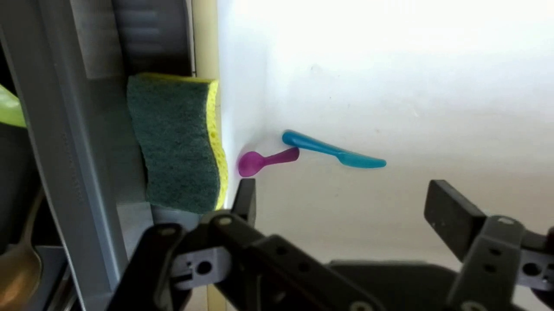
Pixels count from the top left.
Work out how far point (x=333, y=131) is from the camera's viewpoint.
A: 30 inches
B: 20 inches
B: 20 inches
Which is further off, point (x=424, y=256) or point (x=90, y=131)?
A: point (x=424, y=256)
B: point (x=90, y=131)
A: point (x=424, y=256)
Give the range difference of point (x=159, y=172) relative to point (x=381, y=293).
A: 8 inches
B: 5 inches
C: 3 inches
A: 8 inches
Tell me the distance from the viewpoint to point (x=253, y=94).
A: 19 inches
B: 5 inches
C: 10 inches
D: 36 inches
A: 19 inches
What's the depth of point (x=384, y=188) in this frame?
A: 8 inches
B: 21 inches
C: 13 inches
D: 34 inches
B: 21 inches
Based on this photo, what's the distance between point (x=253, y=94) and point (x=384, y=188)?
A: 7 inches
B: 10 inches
B: 10 inches
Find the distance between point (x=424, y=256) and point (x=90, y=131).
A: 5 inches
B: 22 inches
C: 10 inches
B: 22 inches
